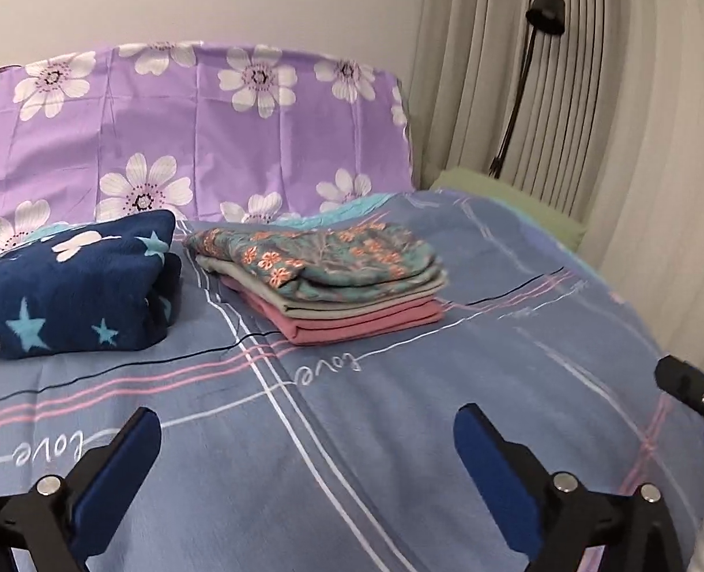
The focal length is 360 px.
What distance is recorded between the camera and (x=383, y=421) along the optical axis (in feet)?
0.773

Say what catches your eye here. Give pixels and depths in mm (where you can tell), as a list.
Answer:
- black lamp [545, 8]
- blue checked bedspread [315, 510]: 168 mm
- purple flowered pillow [176, 135]: 754 mm

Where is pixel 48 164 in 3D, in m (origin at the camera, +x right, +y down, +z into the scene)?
(-0.690, -0.304, 0.562)

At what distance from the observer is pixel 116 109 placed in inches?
25.77

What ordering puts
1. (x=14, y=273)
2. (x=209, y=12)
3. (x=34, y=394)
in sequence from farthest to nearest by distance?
(x=209, y=12)
(x=14, y=273)
(x=34, y=394)

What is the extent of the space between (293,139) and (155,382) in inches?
34.31

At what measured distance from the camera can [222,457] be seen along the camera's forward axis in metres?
0.188

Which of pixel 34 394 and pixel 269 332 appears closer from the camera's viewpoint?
pixel 34 394

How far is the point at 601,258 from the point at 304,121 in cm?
101.1

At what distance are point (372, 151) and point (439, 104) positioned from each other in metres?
0.492

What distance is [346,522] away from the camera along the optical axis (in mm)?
164

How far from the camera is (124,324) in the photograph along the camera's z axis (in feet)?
0.832

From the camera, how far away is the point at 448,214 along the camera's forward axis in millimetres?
755

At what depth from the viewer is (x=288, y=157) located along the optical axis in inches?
36.82

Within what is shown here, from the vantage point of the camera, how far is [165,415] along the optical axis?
0.664 ft

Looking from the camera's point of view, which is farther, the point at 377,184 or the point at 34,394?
the point at 377,184

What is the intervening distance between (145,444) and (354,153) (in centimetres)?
108.3

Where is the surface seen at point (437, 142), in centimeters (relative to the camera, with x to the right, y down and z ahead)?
(36.8, -60.3, 137.9)
